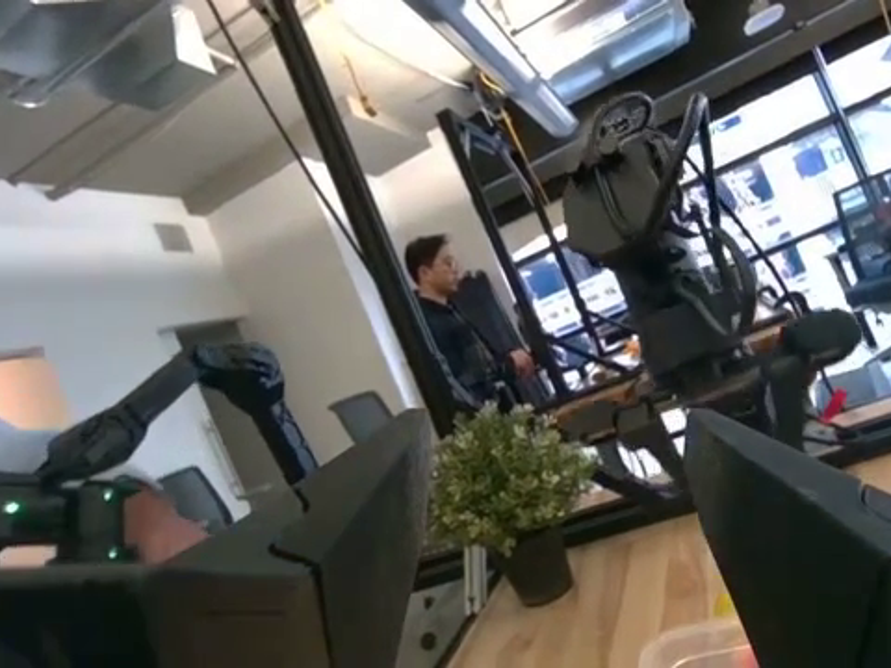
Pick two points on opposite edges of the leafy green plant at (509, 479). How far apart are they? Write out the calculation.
Real size: about 15.9 cm
Edge pixels: (492, 548), (529, 406)
Size in the image = sqrt((529 - 492)^2 + (548 - 406)^2) = 147 px
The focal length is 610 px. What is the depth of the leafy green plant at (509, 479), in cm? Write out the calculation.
Distance from the camera = focal length * real size / size in the image = 610 * 15.9 / 147 = 66.0 cm
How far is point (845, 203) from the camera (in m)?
3.596
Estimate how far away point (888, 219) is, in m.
3.535
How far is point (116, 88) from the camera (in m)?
2.417
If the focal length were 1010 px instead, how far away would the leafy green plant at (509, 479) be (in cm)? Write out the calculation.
Distance from the camera = focal length * real size / size in the image = 1010 * 15.9 / 147 = 109.2 cm
